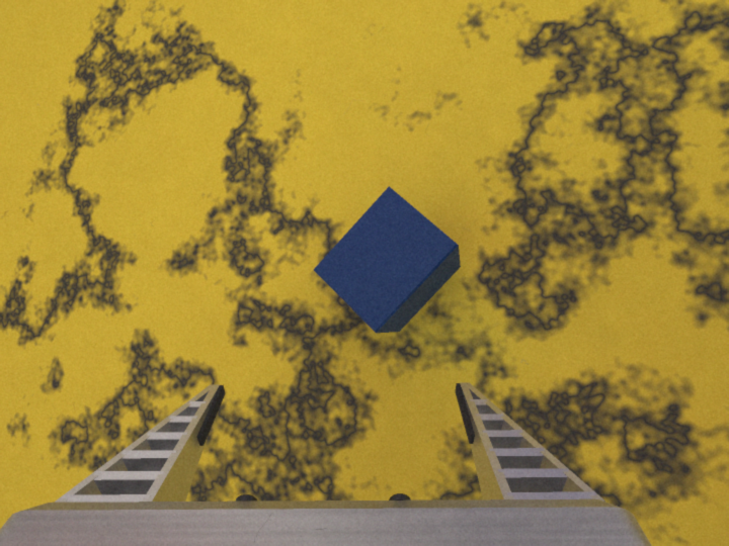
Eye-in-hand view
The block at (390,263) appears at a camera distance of 155 millimeters.
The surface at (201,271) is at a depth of 245 millimeters.
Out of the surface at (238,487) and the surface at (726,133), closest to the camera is the surface at (726,133).
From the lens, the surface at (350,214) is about 224 millimeters away.
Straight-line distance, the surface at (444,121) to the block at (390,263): 109 millimeters.
